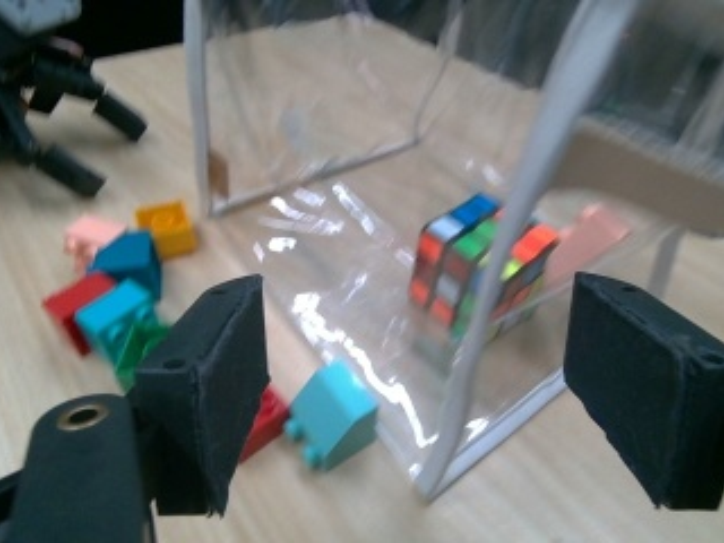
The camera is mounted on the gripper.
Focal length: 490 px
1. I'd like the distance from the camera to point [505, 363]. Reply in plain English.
About 274 millimetres.
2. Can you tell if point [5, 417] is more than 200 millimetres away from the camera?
yes
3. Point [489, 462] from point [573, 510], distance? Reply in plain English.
It's about 41 millimetres.
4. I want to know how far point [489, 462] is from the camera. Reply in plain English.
Roughly 232 millimetres from the viewpoint.
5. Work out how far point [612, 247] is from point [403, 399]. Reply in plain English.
I'd say 132 millimetres.
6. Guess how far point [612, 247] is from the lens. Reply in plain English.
248 millimetres from the camera.
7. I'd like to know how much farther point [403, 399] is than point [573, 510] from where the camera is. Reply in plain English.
It's 38 millimetres farther away.
